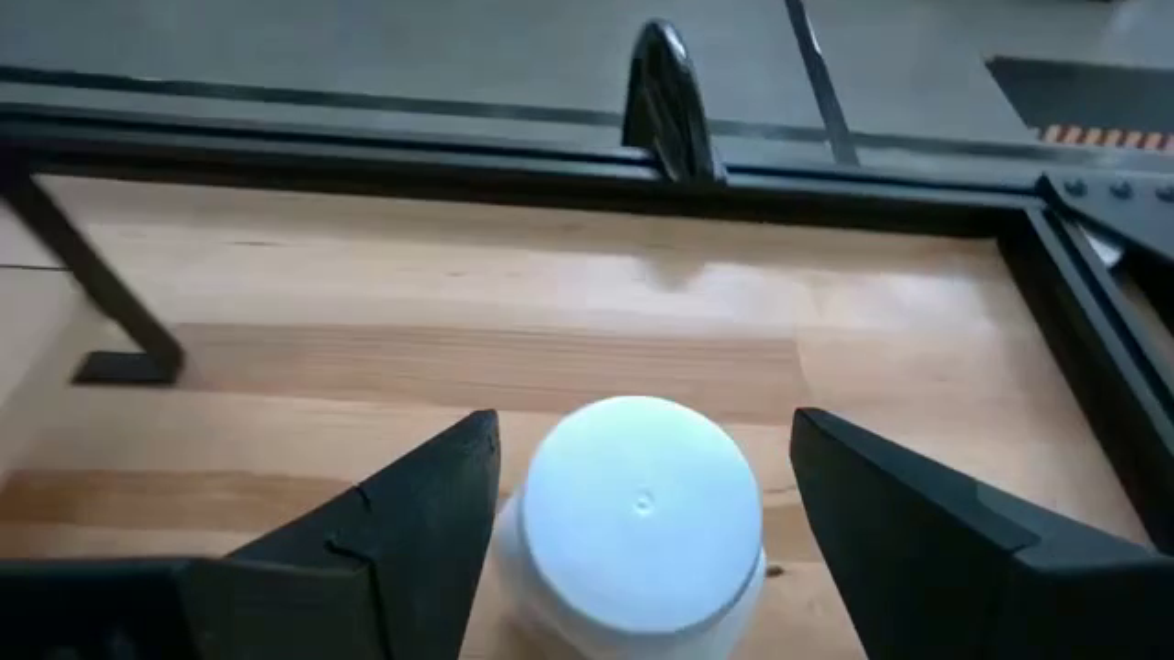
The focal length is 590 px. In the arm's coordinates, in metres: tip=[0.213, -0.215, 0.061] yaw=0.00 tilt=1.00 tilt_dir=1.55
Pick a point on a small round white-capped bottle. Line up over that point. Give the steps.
Small round white-capped bottle: at (641, 519)
Spot straight below the gripper: (652, 449)
Offset right in the image ≈ -0.003 m
Offset up in the image ≈ -0.014 m
Image right, in the arm's axes = (cos(yaw), sin(yaw)) = (cos(0.00), sin(0.00)) = (1.000, 0.000)
Image up, in the arm's axes = (-sin(yaw), cos(yaw)) = (0.000, 1.000)
Move = offset right · image right + offset up · image up = -0.003 · (1.000, 0.000) + (-0.014) · (0.000, 1.000) = (-0.003, -0.014) m
Target = tip + move = (0.213, -0.215) + (-0.003, -0.014) = (0.210, -0.229) m
Length of the move = √((-0.003)² + (-0.014)²) = 0.014 m
Lined up before moving (within 0.02 m)? 0.014 < 0.02, so yes
